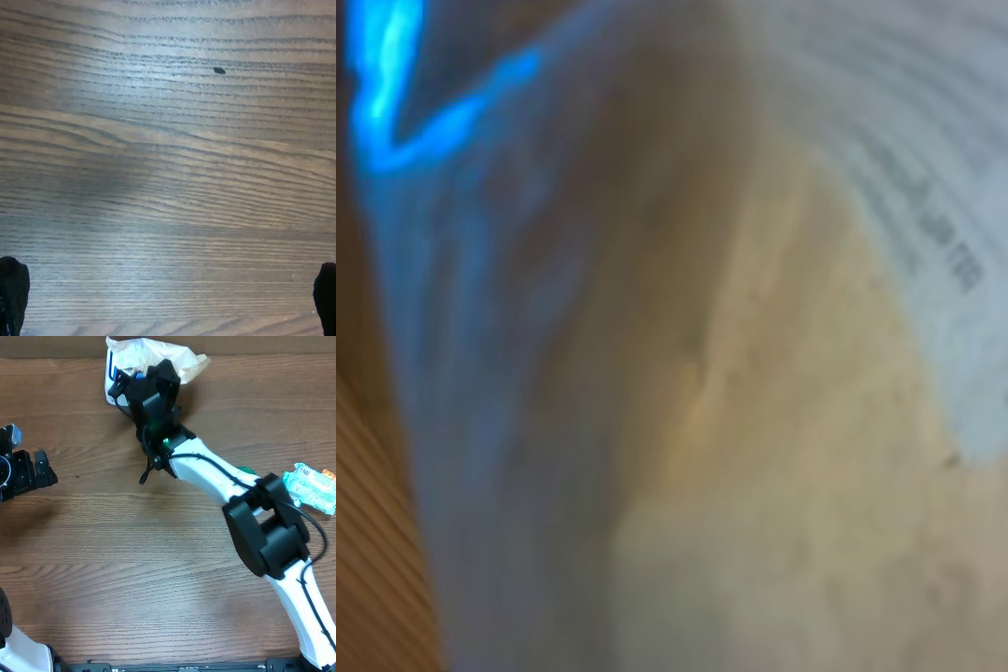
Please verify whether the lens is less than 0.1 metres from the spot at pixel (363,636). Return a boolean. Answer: False
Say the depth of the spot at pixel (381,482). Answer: 0.281 metres, roughly.
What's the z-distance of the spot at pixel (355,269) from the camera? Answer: Its depth is about 0.248 metres.
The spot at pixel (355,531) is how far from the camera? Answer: Estimated at 0.260 metres.
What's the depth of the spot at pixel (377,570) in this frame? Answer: 0.272 metres, roughly.
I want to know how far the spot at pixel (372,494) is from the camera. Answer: I'd estimate 0.274 metres.
